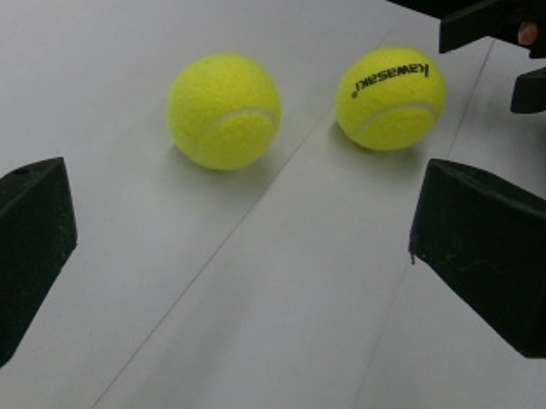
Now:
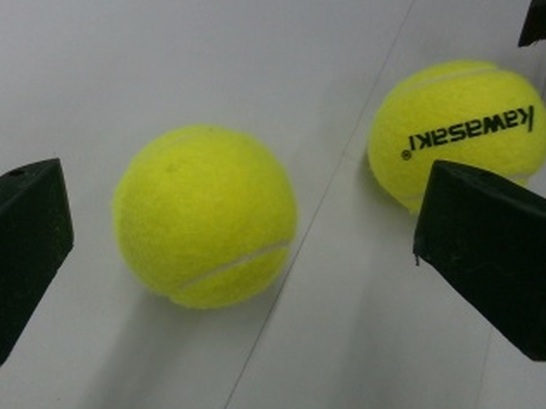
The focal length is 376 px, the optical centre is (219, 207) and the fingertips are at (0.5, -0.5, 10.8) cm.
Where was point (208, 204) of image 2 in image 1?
[228, 75]
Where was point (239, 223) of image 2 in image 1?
[245, 87]
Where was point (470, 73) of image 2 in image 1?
[392, 50]
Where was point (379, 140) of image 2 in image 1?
[339, 93]
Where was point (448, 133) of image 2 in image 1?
[377, 76]
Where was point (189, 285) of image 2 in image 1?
[212, 125]
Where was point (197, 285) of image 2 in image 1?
[217, 125]
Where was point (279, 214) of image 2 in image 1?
[268, 94]
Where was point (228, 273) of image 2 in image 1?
[236, 118]
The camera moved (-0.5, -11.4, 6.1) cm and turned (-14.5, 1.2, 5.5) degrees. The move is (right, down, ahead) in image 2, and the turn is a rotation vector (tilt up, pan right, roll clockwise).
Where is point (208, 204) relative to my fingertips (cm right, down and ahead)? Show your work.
Same point in image 1: (228, 75)
Lens distortion: small
Corrected for the turn = (228, 75) rotated by (14.5, -1.2, -5.5) degrees = (201, -45)
Shift in y = -45 - 204 = -249 px
Pixels from centre = -45 - 207 = -252 px
Depth = (focal length * move down - pixels from centre * move ahead) / shift = (376 * (-11.4) - (-252) * 6.1) / (-249) = (-4286.4 - (-1537.2)) / (-249) = -2749.2 / (-249) = 11.0 cm
Right of the camera = (x - centre x) * depth / focal length = (208 - 219) * 11.0 / 376 = -0.3 cm
Down from the camera = (y - centre y) * depth / focal length = (204 - 207) * 11.0 / 376 = -0.1 cm
Offset = (right, down, depth) - fingertips = (-0.3, -0.1, 11.0) - (0.5, -0.5, 10.8) = (-0.8, 0.4, 0.2) cm
Between the fingers? yes
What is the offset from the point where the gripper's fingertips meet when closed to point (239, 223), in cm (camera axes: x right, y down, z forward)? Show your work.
Same point in image 1: (245, 87)
Lens distortion: small
Corrected for the turn = (245, 87) rotated by (14.5, -1.2, -5.5) degrees = (222, -31)
Shift in y = -31 - 223 = -254 px
Pixels from centre = -31 - 207 = -238 px
Depth = (focal length * move down - pixels from centre * move ahead) / shift = (376 * (-11.4) - (-238) * 6.1) / (-254) = (-4286.4 - (-1451.8)) / (-254) = -2834.6 / (-254) = 11.2 cm
Right of the camera = (x - centre x) * depth / focal length = (239 - 219) * 11.2 / 376 = 0.6 cm
Down from the camera = (y - centre y) * depth / focal length = (223 - 207) * 11.2 / 376 = 0.5 cm
Offset = (right, down, depth) - fingertips = (0.6, 0.5, 11.2) - (0.5, -0.5, 10.8) = (0.1, 1.0, 0.4) cm
Between the fingers? maybe
